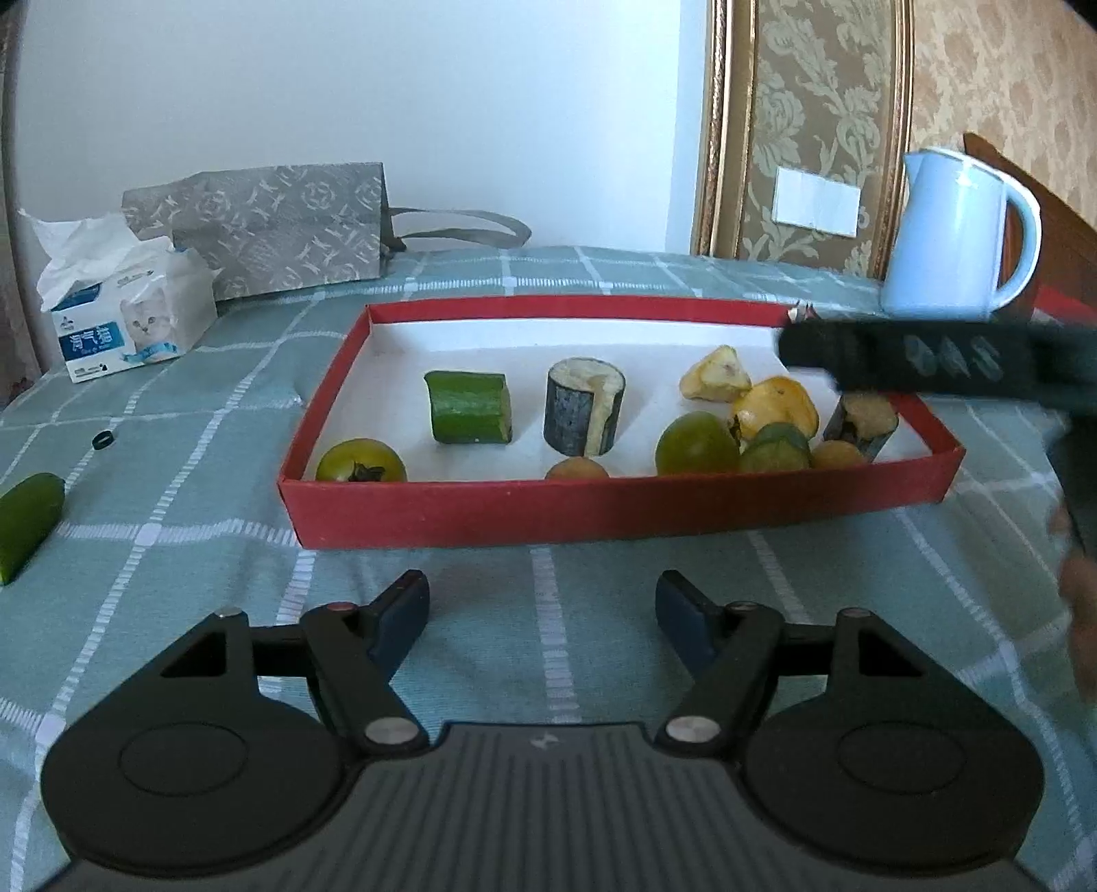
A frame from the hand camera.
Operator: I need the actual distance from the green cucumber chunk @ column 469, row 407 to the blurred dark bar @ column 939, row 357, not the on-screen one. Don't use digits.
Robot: seven inches
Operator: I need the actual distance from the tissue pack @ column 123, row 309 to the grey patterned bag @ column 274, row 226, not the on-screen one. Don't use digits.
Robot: seven inches
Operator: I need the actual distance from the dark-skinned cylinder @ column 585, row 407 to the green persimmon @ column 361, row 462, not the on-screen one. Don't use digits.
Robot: four inches
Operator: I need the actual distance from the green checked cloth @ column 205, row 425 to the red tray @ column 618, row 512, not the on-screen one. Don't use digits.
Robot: nine inches
